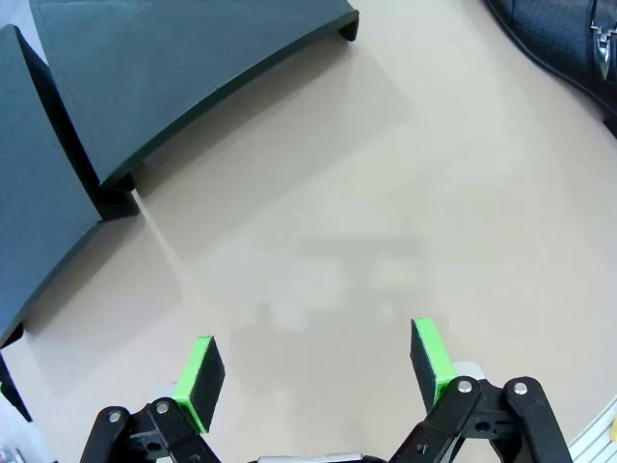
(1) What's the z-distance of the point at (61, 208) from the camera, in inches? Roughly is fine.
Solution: 8 in
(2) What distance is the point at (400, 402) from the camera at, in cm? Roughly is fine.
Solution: 23 cm
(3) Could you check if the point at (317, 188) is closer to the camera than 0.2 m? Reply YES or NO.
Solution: NO
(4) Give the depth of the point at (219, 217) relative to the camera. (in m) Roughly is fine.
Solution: 0.26 m
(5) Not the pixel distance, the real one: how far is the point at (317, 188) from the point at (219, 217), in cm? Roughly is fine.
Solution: 8 cm
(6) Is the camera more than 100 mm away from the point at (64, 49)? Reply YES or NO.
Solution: YES
